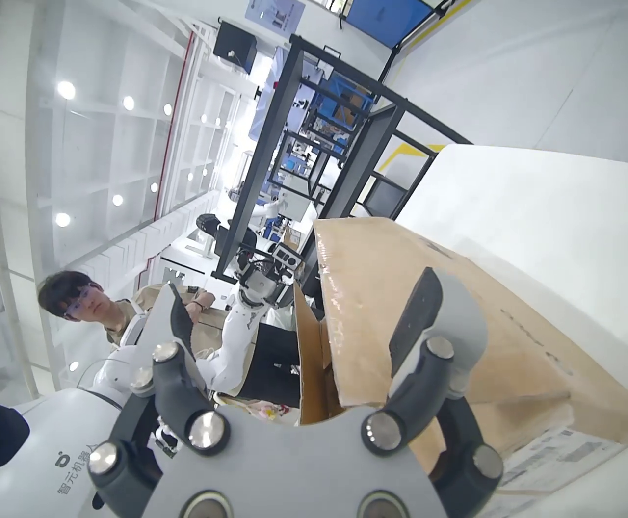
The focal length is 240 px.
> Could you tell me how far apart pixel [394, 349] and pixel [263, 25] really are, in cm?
Looks like 470.2cm.
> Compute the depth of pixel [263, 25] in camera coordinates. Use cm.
Approximately 321.3cm.
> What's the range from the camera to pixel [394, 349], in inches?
It's roughly 3.6in from the lens.
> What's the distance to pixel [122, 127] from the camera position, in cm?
Depth: 370.8cm.
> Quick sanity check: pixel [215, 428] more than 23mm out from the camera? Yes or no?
yes
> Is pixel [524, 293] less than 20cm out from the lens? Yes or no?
no
